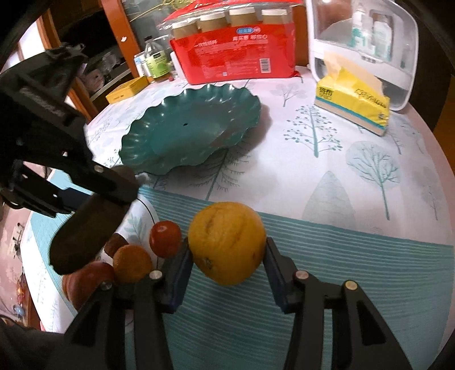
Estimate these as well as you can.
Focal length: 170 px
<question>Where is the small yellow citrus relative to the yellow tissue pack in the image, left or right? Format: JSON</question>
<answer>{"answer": "left"}</answer>
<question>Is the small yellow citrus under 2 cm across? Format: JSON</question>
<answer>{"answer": false}</answer>
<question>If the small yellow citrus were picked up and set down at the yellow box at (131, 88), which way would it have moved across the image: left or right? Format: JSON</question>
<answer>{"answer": "left"}</answer>
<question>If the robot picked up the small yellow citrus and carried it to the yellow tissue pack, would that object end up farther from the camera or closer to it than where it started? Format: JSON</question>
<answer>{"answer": "farther"}</answer>
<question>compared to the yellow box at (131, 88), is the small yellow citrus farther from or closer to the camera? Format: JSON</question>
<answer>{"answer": "closer"}</answer>
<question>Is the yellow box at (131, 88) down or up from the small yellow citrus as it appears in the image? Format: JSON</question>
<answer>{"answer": "up"}</answer>
